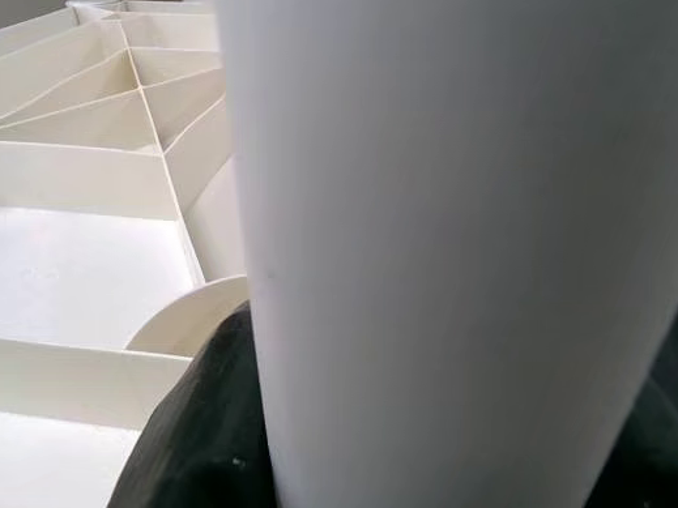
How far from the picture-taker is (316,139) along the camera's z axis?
0.051 m

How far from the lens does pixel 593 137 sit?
4.5cm

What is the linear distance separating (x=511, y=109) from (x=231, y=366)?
43mm

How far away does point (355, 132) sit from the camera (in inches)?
1.92

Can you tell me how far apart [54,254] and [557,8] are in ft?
0.907

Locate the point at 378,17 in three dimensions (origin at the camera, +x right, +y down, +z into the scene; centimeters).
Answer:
(0.3, -2.0, 4.4)

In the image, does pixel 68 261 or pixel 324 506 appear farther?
pixel 68 261

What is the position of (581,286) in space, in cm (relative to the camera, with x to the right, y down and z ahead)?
(2.4, 0.3, 5.2)

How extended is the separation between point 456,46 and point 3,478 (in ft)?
0.626

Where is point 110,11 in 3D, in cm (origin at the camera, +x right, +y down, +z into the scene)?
(-19.6, -20.9, 45.5)

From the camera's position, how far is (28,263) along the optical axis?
26.1 centimetres

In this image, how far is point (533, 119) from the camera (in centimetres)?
4.5

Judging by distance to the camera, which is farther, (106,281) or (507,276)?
(106,281)

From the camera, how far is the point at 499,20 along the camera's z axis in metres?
0.042

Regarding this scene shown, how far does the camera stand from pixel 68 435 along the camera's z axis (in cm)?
18.1

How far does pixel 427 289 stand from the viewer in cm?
5.4

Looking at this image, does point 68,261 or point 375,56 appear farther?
point 68,261

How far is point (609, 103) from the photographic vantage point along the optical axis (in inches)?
1.72

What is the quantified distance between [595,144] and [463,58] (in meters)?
0.014
